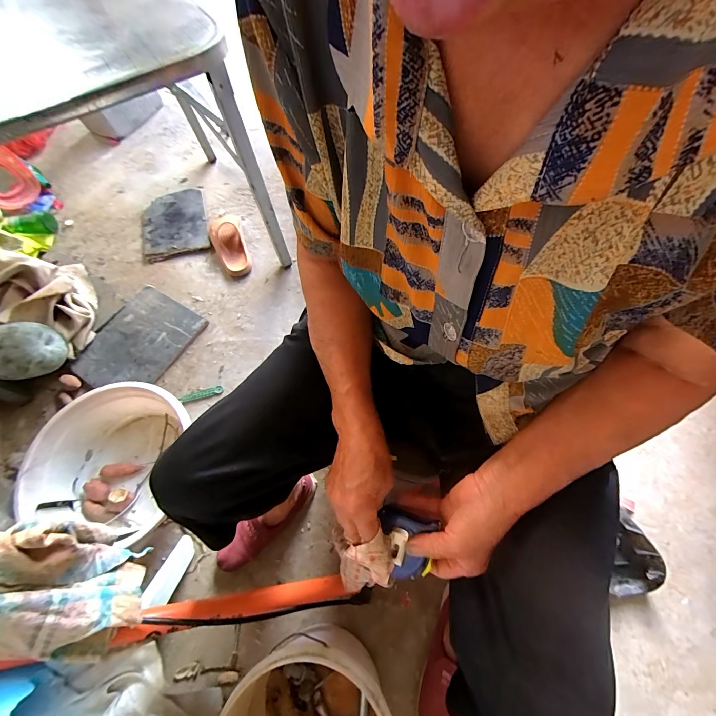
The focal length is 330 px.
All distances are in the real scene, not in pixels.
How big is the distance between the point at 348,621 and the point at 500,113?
0.782 meters

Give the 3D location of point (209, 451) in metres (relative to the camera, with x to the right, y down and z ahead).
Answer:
(-0.148, 0.093, 0.326)

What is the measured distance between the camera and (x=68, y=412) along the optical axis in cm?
68.9

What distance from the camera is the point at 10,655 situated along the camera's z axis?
0.356 metres

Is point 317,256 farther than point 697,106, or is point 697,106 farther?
point 317,256

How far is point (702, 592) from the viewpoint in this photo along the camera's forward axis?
63.3cm

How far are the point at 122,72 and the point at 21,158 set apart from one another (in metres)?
1.244

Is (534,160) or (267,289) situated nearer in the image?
(534,160)

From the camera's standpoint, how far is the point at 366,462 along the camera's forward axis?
32.7cm

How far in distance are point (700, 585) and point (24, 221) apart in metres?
1.920

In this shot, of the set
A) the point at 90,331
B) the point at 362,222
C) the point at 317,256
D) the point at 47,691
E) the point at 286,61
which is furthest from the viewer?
the point at 90,331

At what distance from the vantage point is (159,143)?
51.21 inches

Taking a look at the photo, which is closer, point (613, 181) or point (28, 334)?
point (613, 181)

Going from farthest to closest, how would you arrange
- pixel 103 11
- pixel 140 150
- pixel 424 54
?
pixel 140 150 > pixel 103 11 > pixel 424 54

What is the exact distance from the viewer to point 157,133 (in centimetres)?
132.0

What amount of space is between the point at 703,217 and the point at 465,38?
13.6cm

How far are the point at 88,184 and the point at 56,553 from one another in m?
1.348

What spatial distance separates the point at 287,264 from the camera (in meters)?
0.993

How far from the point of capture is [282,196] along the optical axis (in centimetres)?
113.1

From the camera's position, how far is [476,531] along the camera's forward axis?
30.3 centimetres

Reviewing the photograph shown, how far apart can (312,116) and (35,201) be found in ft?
4.891

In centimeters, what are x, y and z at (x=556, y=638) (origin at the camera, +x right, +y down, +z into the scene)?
(16.2, 22.8, 26.6)

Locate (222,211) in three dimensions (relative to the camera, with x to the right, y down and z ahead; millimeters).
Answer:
(-452, -490, 1093)
